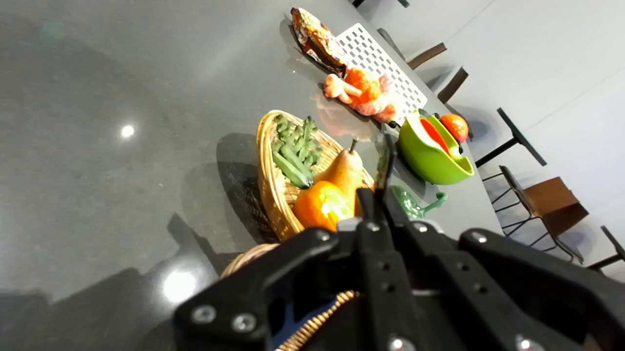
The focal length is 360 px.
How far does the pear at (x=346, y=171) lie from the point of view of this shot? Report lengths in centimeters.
32.4 cm
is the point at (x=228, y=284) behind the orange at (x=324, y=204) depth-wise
no
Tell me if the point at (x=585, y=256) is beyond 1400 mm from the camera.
yes
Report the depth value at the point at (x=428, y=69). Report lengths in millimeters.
3110 mm
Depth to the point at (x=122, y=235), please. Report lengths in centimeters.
24.8 cm
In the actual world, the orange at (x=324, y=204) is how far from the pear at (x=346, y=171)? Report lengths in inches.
1.7 in
